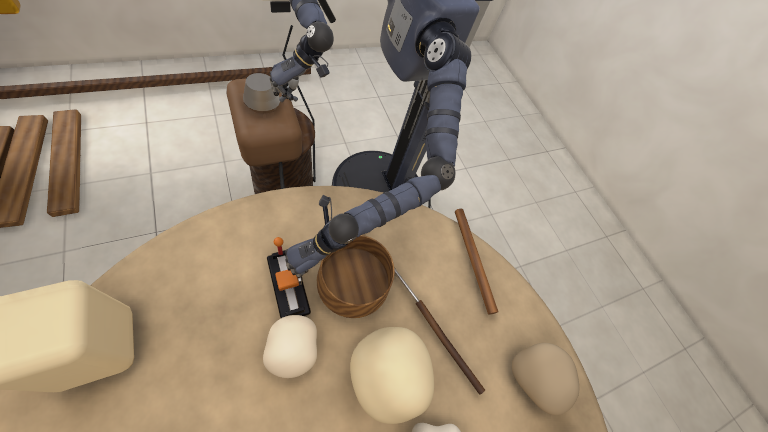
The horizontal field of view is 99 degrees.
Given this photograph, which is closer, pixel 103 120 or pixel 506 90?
pixel 103 120

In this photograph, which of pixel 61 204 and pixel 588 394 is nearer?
pixel 588 394

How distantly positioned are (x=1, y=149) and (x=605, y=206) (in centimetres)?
385.7

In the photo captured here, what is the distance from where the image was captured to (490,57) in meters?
3.207

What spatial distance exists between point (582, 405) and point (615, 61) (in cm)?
227.7

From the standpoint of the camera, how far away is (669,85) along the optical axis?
202.4 centimetres

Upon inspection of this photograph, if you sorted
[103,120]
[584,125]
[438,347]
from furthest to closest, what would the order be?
[584,125]
[103,120]
[438,347]

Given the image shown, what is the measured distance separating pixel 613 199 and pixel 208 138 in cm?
291.2

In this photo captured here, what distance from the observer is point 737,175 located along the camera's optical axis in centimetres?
183.0

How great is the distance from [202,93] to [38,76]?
0.965 metres

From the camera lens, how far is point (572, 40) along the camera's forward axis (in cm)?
252.3

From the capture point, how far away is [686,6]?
187.0 centimetres

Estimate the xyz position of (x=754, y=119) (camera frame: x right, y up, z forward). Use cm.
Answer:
(192.0, 50.0, 172.1)

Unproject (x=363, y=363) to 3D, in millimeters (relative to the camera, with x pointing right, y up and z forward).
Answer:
(-52, -373, 839)

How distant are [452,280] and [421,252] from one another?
14.5cm

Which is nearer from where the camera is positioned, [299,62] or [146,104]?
[299,62]

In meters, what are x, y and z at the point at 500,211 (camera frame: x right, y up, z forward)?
(0.815, 0.032, 2.324)

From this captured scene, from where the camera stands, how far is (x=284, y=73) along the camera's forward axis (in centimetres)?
93.0

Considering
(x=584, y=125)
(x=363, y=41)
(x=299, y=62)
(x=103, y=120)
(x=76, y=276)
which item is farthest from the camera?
(x=363, y=41)

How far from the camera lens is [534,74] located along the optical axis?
2907 millimetres

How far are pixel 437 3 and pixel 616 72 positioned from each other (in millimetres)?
2052

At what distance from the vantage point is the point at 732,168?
1.842 meters

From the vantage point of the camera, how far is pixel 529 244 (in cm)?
223.7
